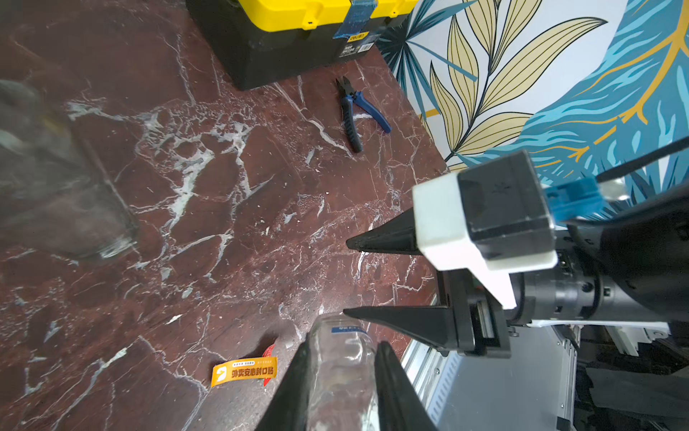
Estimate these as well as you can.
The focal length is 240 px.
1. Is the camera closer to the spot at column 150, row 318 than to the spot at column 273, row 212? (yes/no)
Yes.
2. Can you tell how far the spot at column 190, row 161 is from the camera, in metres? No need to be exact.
The spot at column 190, row 161 sits about 0.32 meters away.
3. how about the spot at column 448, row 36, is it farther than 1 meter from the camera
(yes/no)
No.
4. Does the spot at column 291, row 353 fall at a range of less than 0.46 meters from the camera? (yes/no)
Yes.
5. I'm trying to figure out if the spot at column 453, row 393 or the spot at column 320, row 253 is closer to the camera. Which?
The spot at column 320, row 253 is in front.
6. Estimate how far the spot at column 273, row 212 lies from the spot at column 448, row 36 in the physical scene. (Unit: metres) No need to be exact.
My estimate is 0.54 meters.
